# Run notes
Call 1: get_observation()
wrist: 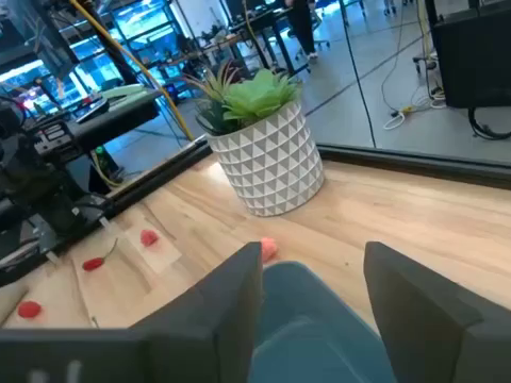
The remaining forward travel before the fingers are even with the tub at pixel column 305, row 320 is 5.5 inches.
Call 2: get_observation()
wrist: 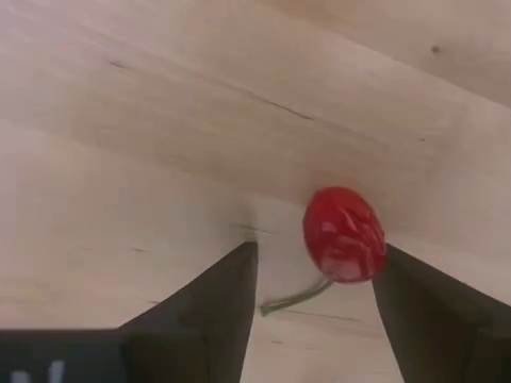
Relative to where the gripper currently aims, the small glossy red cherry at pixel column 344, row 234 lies 0.2 inches to the right and 0.6 inches up.
